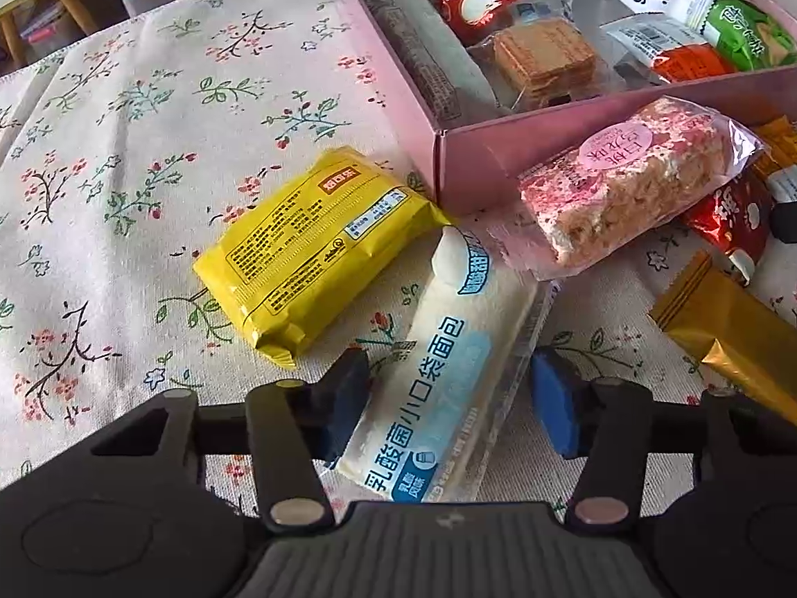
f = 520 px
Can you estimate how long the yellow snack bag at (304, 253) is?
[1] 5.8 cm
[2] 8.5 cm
1
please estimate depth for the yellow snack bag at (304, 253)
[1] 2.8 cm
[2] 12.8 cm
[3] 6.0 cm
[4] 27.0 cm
2
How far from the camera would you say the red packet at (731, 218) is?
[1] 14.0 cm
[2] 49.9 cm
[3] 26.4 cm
1
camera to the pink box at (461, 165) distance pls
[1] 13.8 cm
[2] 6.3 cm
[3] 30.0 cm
1
